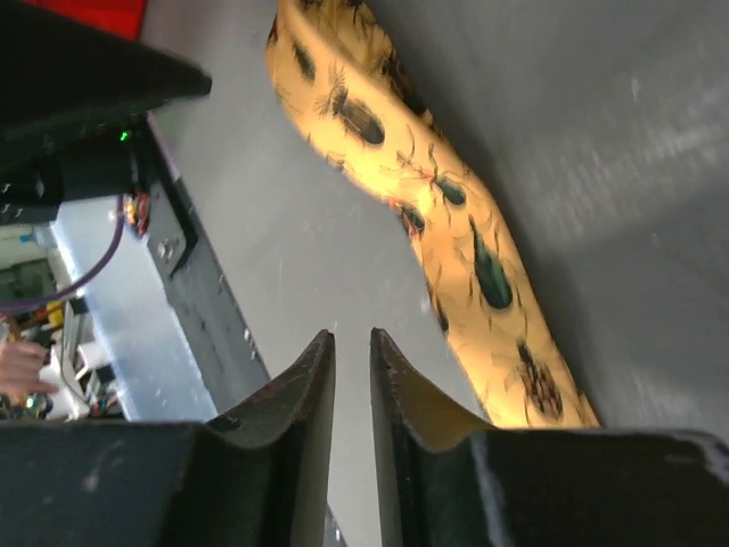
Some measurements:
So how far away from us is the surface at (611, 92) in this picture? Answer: I'd say 113 mm.
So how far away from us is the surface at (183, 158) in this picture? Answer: I'd say 314 mm.
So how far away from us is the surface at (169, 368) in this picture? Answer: I'd say 474 mm.
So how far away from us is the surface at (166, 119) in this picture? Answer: I'd say 318 mm.
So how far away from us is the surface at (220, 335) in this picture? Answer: I'd say 347 mm.
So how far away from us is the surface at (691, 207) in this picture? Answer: I'd say 108 mm.
